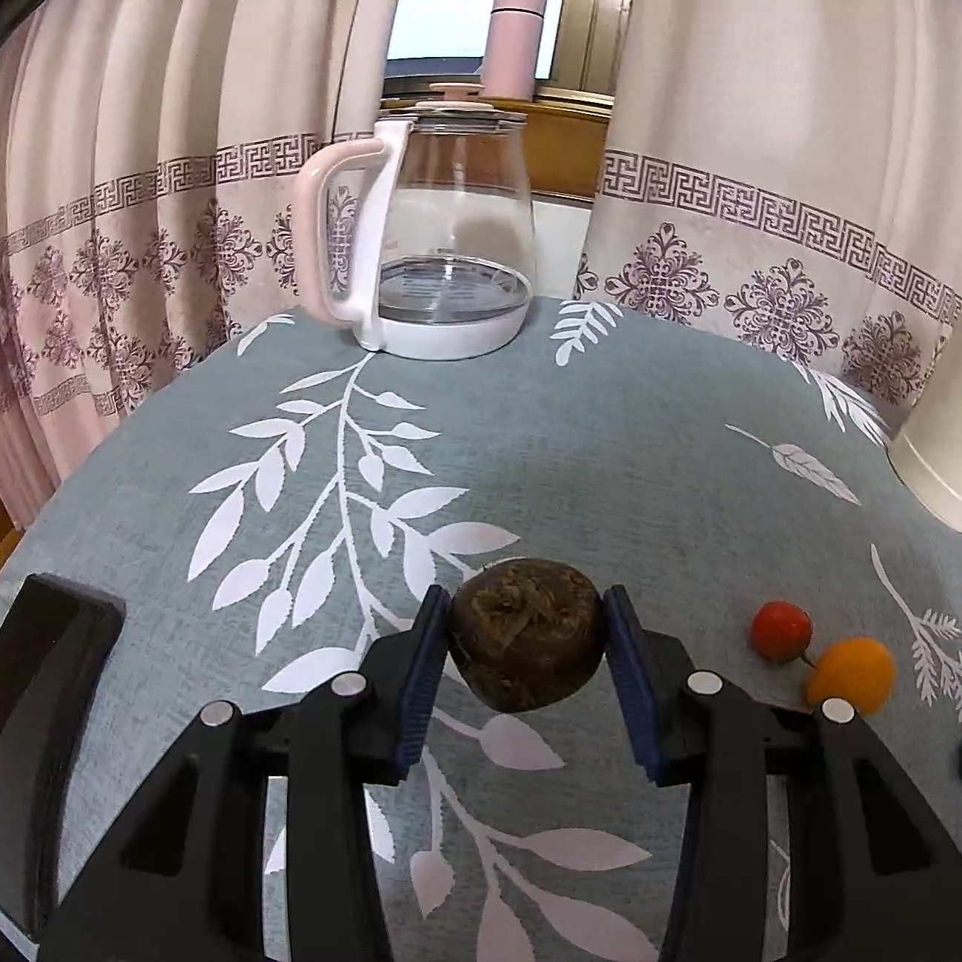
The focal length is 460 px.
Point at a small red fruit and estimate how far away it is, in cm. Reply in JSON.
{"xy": [780, 630], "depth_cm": 16.1}
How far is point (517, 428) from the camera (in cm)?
26.5
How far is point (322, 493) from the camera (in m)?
0.204
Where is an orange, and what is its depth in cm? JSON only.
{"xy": [849, 672], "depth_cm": 13.5}
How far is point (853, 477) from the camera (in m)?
0.281
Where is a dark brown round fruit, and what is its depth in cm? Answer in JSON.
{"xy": [527, 633], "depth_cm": 10.2}
